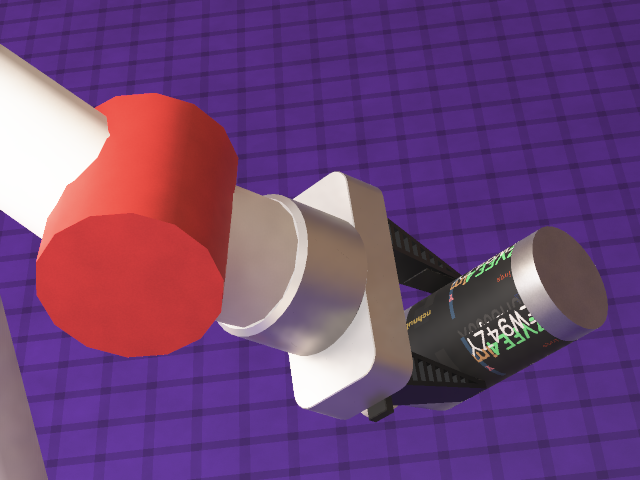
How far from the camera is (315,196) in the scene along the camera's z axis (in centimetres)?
90.9

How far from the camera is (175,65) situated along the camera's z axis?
1883mm

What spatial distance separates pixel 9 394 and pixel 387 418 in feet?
1.658

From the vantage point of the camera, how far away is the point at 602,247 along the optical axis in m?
1.561

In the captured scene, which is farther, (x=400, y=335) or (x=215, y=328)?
(x=215, y=328)

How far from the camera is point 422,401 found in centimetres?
91.5

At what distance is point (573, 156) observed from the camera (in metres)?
1.671

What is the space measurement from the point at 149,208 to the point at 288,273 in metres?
0.100

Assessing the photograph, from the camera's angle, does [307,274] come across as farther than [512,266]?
No

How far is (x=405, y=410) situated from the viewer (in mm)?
1428

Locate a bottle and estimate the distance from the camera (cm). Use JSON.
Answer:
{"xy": [510, 310], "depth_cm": 90.1}

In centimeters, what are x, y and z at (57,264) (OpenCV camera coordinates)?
(-11.6, 1.1, 76.8)

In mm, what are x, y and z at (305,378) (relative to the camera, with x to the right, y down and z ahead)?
(-7, 70, 875)

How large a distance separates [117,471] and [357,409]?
577 mm

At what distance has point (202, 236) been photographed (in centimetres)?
76.2

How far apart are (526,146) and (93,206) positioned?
38.88 inches

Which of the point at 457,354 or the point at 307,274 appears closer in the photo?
the point at 307,274

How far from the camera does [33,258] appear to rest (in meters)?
1.646
